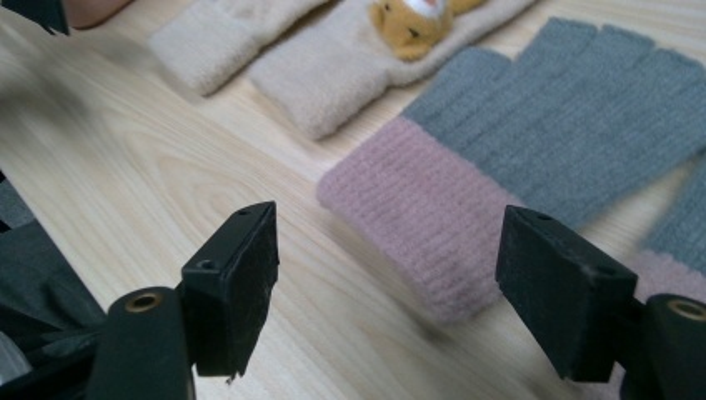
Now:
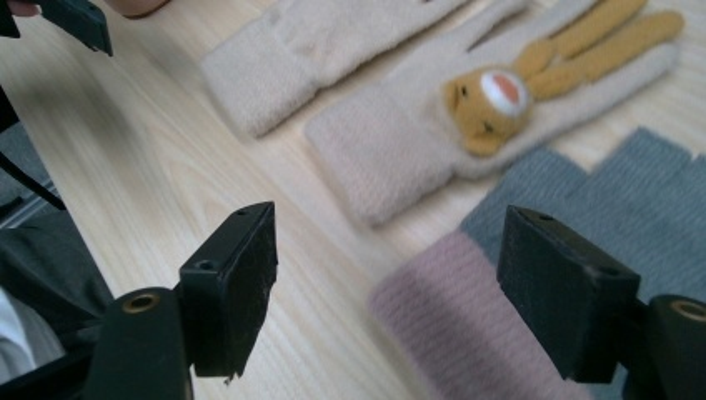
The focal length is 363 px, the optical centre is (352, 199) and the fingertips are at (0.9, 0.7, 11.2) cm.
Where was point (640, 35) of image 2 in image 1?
out of view
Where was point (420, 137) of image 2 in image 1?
[355, 56]
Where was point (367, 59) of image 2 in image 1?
[302, 12]
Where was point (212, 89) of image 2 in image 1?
[159, 59]
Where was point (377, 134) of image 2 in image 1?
[315, 60]
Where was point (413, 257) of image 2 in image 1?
[357, 146]
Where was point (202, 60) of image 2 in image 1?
[149, 38]
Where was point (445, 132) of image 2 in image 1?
[377, 52]
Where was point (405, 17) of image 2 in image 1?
out of view
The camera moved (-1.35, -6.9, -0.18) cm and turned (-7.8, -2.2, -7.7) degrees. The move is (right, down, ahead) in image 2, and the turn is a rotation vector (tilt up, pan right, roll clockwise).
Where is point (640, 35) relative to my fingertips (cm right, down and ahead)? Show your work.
Same point in image 1: out of view, so can't triangulate
Depth ≈ 18.6 cm
Right of the camera ≈ 14.9 cm
Down from the camera ≈ -8.5 cm
Offset = (right, down, depth) - fingertips = (14.9, -8.5, 18.6) - (0.9, 0.7, 11.2) = (14.0, -9.2, 7.4) cm
If I closed now, would that point be between the fingertips? no
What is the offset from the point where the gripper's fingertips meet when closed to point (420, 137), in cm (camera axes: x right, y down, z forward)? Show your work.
Same point in image 1: (355, 56)
Lens distortion: small
With the camera's turn undone = (355, 56) rotated by (7.8, 2.2, 7.7) degrees = (394, -2)
Disparity in y = -2 - 137 = -139 px
Pixels from centre = -2 - 199 = -201 px
Depth = (focal length * move down - pixels from centre * move ahead) / disparity = (363 * (-6.9) - (-201) * (-0.18)) / (-139) = (-2504.7 - 36.18) / (-139) = -2540.88 / (-139) = 18.3 cm
Right of the camera = (x - centre x) * depth / focal length = (420 - 352) * 18.3 / 363 = 3.4 cm
Down from the camera = (y - centre y) * depth / focal length = (137 - 199) * 18.3 / 363 = -3.1 cm
Offset = (right, down, depth) - fingertips = (3.4, -3.1, 18.3) - (0.9, 0.7, 11.2) = (2.5, -3.8, 7.1) cm
If I closed now, would that point be between the fingertips? no
